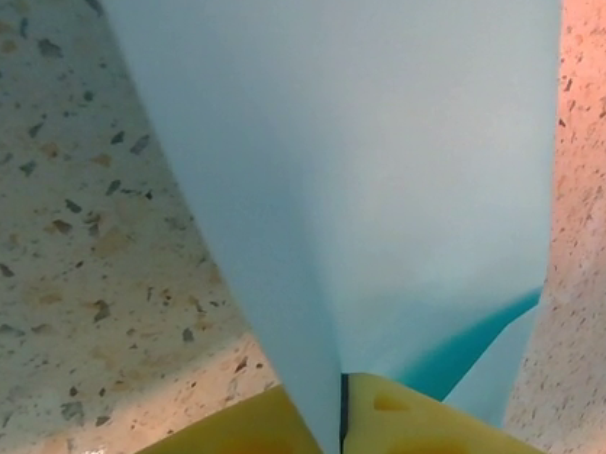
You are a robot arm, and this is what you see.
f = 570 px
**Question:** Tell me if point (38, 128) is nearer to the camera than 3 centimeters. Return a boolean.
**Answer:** False

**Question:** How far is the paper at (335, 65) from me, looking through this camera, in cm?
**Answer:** Around 9.5 centimeters.

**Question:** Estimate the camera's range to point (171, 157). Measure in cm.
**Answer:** Around 8.4 centimeters.

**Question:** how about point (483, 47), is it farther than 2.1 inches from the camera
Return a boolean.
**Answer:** True

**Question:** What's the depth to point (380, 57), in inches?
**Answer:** Around 3.9 inches.

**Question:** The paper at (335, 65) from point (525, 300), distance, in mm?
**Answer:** Around 110 millimeters.

